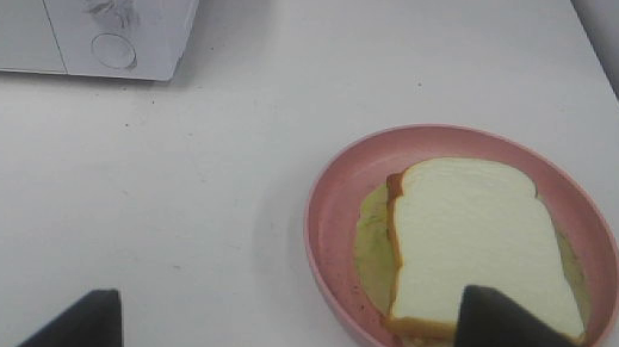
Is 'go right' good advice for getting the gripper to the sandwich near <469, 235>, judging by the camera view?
Yes.

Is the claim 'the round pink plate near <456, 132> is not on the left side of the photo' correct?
Yes.

